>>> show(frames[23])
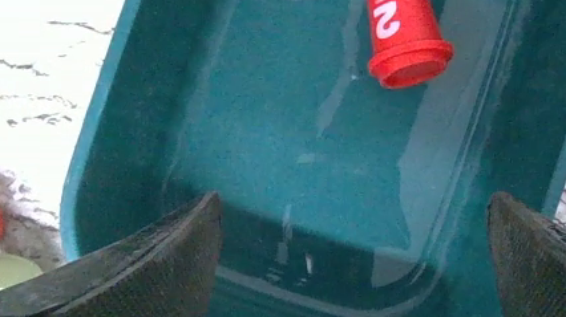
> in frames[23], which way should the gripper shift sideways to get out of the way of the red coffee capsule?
Left.
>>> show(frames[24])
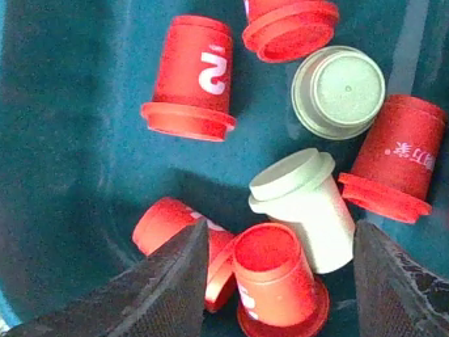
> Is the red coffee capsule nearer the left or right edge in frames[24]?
Right.
